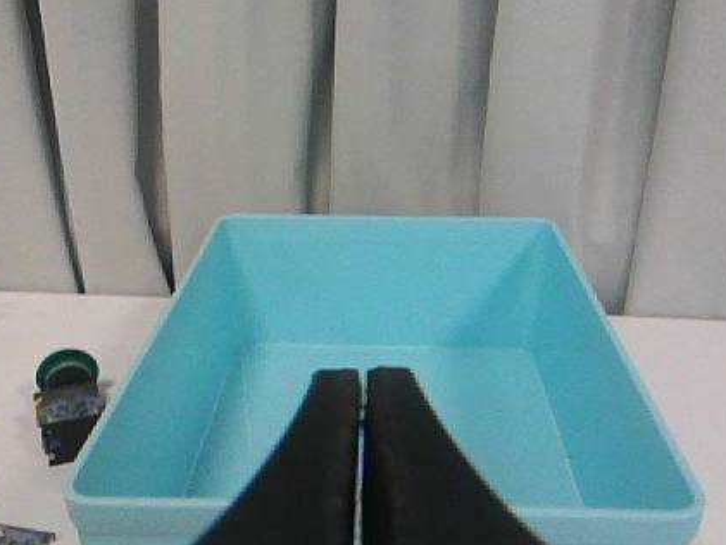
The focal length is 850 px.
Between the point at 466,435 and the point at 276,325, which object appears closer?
the point at 466,435

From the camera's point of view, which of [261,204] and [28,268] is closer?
[261,204]

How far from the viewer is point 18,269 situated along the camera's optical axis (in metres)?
0.707

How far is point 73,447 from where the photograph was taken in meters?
0.502

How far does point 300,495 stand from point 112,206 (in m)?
0.618

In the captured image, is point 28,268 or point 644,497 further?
point 28,268

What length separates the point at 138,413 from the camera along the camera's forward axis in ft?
1.321

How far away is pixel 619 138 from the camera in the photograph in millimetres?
640

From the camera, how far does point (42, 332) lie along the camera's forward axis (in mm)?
648

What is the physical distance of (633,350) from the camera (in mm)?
636

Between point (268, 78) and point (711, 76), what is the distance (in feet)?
1.019

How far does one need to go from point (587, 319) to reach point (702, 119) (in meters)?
0.218

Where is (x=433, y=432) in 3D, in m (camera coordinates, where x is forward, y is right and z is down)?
(0.095, 0.008, 0.017)

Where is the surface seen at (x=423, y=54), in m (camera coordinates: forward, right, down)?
(0.609, 0.044, -0.158)

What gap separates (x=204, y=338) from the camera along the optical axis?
52.4cm

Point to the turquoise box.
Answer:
(211, 494)

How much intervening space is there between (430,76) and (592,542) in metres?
0.389

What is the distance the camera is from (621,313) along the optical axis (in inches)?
27.72
